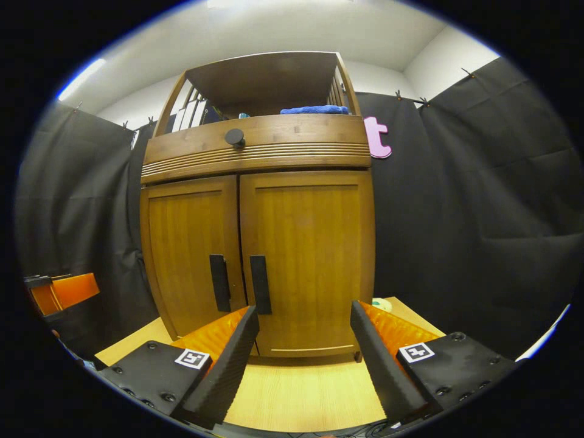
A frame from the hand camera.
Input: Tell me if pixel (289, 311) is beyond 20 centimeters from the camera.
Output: yes
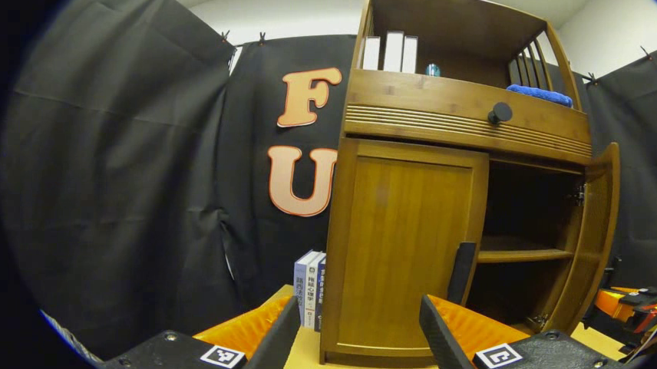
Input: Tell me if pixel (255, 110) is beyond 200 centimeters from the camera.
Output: no
